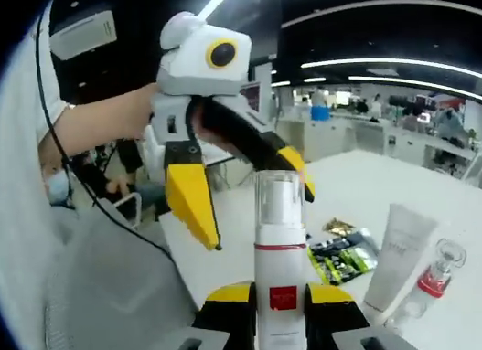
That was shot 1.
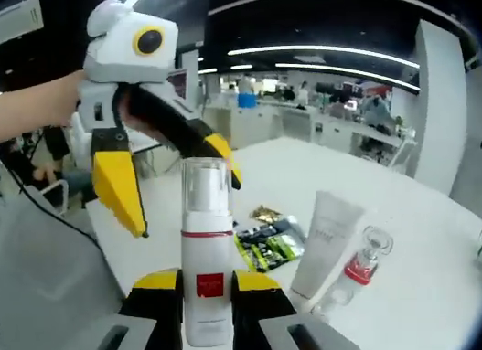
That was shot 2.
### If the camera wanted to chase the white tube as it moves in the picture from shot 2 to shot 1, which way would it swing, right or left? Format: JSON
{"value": "right"}

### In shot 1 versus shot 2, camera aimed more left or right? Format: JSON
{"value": "left"}

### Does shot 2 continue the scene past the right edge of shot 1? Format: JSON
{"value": "yes"}

